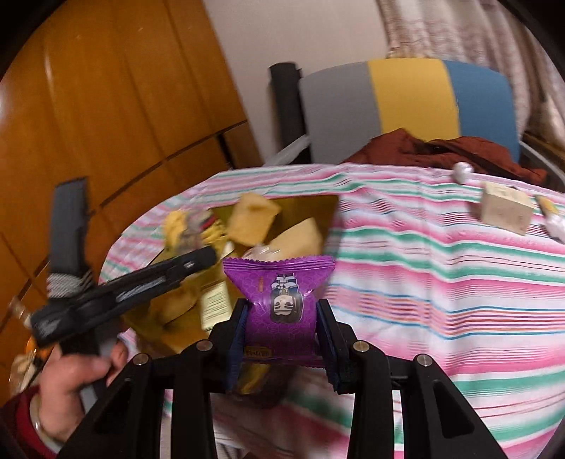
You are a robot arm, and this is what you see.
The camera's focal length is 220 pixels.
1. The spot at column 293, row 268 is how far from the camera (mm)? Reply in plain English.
The range from the camera to the spot at column 293, row 268 is 107 millimeters.
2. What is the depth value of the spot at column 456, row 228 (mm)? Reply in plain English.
The camera is separated from the spot at column 456, row 228 by 232 millimeters.
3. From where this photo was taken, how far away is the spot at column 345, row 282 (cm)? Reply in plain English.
The camera is separated from the spot at column 345, row 282 by 23 centimeters.
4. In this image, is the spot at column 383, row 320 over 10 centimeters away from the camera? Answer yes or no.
Yes
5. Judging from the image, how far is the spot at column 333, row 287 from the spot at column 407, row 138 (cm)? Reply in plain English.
The distance of the spot at column 333, row 287 from the spot at column 407, row 138 is about 57 centimeters.
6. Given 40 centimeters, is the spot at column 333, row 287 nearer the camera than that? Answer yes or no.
Yes
